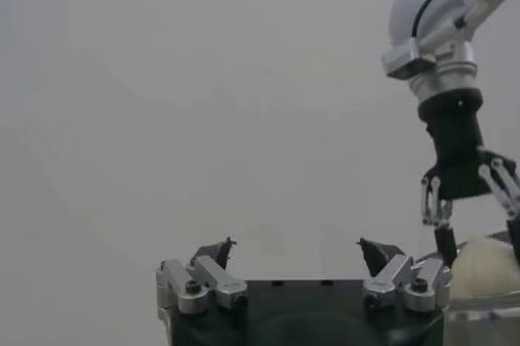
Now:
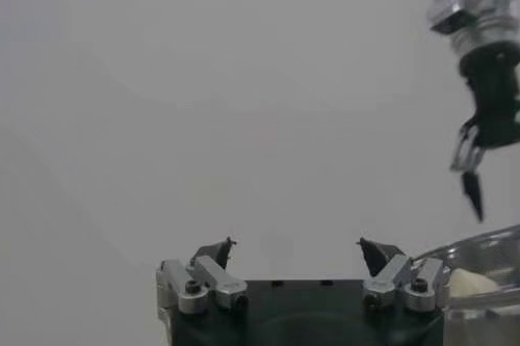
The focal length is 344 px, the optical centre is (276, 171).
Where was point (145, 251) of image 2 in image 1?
[150, 250]
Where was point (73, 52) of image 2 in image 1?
[81, 52]
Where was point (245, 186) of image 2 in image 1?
[250, 186]
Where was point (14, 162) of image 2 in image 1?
[22, 161]
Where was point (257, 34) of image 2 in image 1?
[263, 35]
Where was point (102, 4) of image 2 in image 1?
[110, 5]
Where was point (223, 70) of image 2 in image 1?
[228, 70]
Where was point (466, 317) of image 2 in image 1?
[469, 318]
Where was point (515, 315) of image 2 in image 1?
[519, 317]
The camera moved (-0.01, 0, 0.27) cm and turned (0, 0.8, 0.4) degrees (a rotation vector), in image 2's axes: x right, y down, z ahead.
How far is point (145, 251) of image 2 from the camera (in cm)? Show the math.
Same point in image 1: (150, 250)
Lens distortion: small
Corrected for the turn = (150, 250) rotated by (0, -0.8, -0.4) degrees = (145, 251)
Disparity in x = 145 − 145 = 0 px, too small to triangulate
Depth by eye ≈ 57.9 cm
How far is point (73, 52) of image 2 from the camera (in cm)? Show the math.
Same point in image 1: (81, 52)
Lens distortion: small
Corrected for the turn = (81, 52) rotated by (0, -0.8, -0.4) degrees = (74, 52)
Disparity in x = 74 − 73 = 1 px, too small to triangulate
Depth by eye ≈ 61.3 cm
